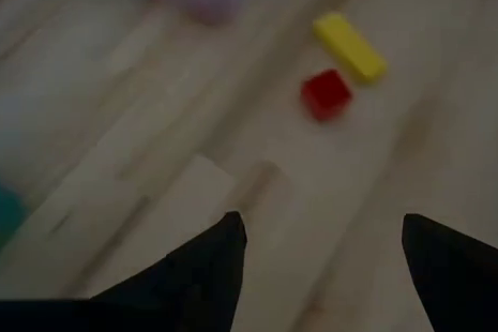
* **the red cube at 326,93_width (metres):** 0.037
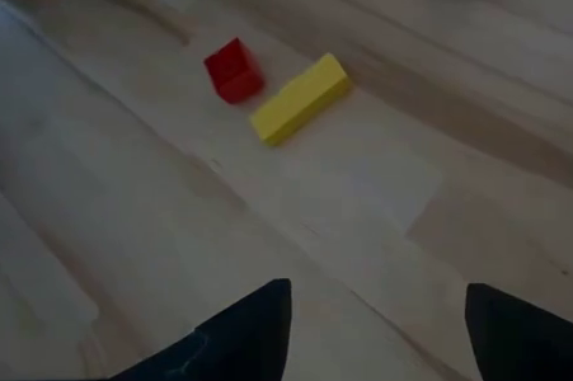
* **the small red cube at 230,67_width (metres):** 0.033
